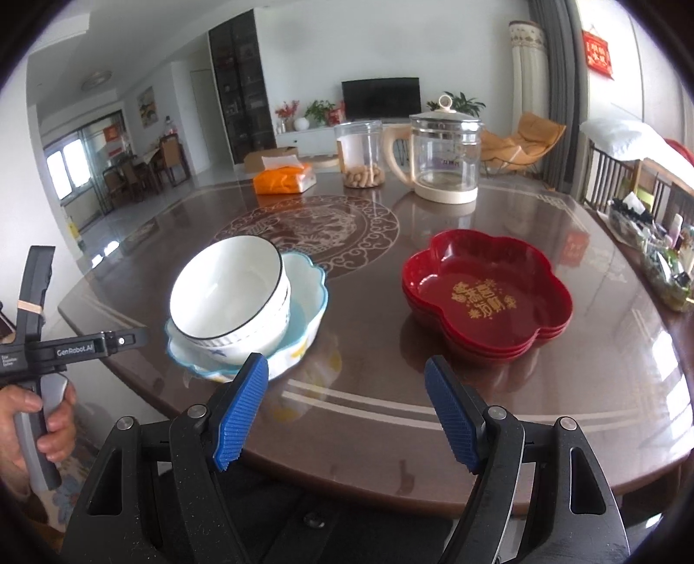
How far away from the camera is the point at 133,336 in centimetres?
18.0

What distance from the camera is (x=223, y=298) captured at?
0.232m

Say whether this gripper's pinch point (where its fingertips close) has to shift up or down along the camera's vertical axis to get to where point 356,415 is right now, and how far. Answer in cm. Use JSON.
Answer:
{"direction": "down", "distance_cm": 6.8}

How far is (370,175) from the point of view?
572mm

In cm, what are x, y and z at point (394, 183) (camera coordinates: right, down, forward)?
(12.2, -25.0, 60.3)

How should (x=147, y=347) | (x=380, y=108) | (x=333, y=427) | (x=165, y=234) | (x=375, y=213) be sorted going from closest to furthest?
1. (x=333, y=427)
2. (x=147, y=347)
3. (x=375, y=213)
4. (x=165, y=234)
5. (x=380, y=108)

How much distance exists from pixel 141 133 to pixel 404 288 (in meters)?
5.945

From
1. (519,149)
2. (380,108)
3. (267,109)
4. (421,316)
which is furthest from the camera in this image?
(267,109)

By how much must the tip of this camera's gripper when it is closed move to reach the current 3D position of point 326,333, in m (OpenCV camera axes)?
(-0.018, 0.011, 0.144)

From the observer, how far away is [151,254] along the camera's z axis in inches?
19.50

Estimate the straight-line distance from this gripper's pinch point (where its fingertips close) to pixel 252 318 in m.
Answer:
0.086

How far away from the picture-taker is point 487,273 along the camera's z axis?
28.4 centimetres

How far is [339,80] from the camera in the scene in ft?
7.731

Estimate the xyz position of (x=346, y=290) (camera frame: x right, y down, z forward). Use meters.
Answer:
(0.004, 0.004, 0.322)

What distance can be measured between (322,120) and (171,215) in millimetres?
2643

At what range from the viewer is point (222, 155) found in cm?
384.0

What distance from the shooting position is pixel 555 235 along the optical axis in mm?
370

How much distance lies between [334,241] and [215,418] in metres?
0.365

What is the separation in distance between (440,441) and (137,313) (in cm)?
44.5

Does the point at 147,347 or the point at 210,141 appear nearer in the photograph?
the point at 147,347

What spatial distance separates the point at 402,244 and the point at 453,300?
153 mm

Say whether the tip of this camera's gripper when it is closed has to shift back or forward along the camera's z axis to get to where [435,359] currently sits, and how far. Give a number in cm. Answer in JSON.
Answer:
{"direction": "back", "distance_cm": 2.5}

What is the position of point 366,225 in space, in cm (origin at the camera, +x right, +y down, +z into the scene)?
(4.0, -10.5, 44.7)

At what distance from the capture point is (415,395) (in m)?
0.208

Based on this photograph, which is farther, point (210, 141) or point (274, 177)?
point (210, 141)

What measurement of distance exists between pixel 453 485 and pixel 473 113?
3.026 m

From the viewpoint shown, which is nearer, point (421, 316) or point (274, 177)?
point (421, 316)
